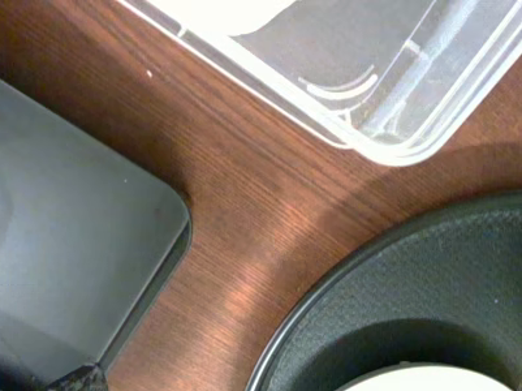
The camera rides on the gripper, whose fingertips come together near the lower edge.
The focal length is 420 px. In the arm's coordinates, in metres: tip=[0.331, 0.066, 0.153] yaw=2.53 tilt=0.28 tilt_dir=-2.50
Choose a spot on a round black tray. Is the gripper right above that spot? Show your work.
Round black tray: at (479, 288)
Going straight down, the gripper lands at: (292, 238)
Gap right in the image ~ 0.120 m
Gap up in the image ~ -0.034 m
Image right, in the arm's axes = (cos(yaw), sin(yaw)) = (cos(2.53), sin(2.53)) = (-0.819, 0.574)
Image up, in the arm's axes = (-sin(yaw), cos(yaw)) = (-0.574, -0.819)
Move = gap right * image right + gap up * image up = 0.120 * (-0.819, 0.574) + (-0.034) * (-0.574, -0.819) = (-0.079, 0.097) m
Goal = tip + move = (0.331, 0.066) + (-0.079, 0.097) = (0.252, 0.163) m
Length of the move = sqrt((-0.079)**2 + 0.097**2) = 0.125 m
Lined up (within 0.02 m)? 0.125 >= 0.02, so no
